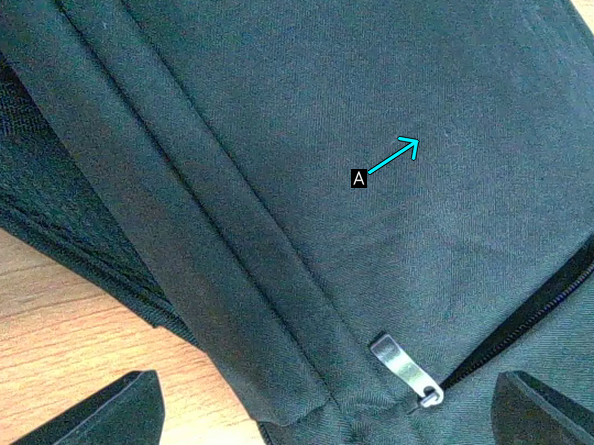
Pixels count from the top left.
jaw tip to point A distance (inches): 4
